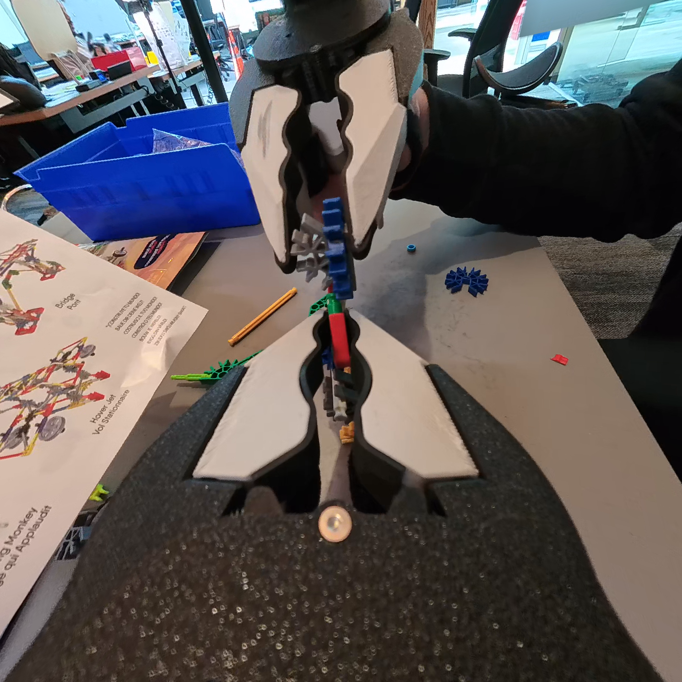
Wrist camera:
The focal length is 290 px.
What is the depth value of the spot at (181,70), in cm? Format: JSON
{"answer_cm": 234.9}
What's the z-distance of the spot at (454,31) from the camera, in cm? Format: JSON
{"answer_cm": 154.8}
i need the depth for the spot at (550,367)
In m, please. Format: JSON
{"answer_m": 0.210}
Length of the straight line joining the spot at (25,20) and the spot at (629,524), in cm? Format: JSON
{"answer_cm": 288.4}
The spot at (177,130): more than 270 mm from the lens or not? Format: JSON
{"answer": true}
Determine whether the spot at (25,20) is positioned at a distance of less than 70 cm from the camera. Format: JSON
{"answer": false}
